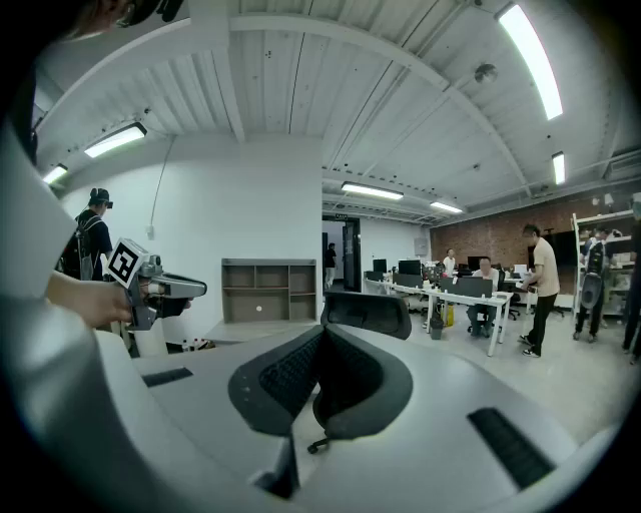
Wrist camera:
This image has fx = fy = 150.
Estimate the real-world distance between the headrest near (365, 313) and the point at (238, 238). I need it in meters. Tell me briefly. Straight-line distance, the headrest near (365, 313) to the point at (238, 238): 1.445m.
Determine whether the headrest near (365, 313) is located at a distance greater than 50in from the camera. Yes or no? no
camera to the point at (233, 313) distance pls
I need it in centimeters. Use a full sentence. Along the camera's viewing axis, the point at (233, 313) is 136.1cm out.
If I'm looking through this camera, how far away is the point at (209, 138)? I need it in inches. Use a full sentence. The camera sees the point at (209, 138) at a depth of 55.7in.
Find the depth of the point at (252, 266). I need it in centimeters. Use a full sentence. Looking through the camera, the point at (252, 266) is about 141.6cm away.
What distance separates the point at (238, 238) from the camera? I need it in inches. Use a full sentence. The range from the camera to the point at (238, 238) is 57.3in.
